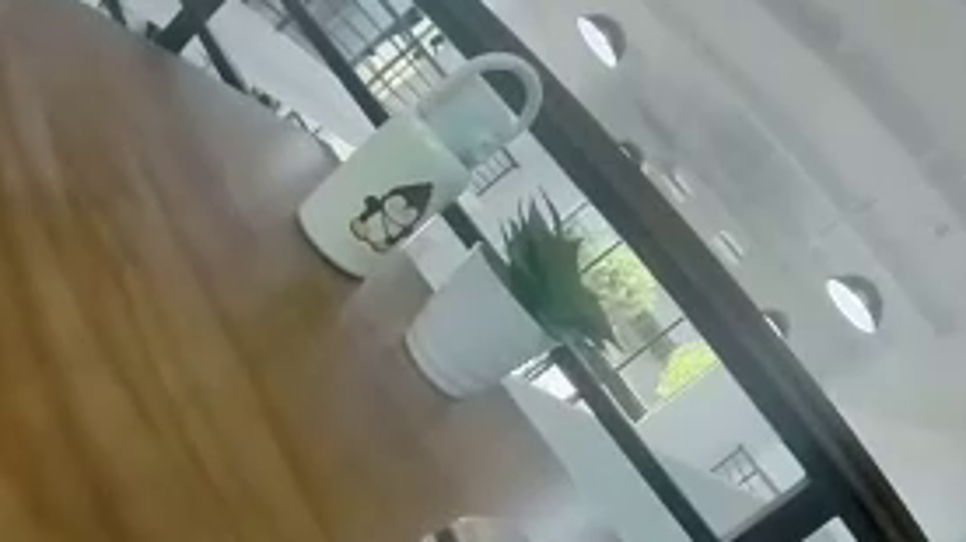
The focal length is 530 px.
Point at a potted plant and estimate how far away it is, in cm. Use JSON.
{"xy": [498, 312], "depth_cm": 37.7}
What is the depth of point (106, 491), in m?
0.130
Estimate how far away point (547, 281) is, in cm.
38.5
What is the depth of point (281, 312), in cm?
28.6
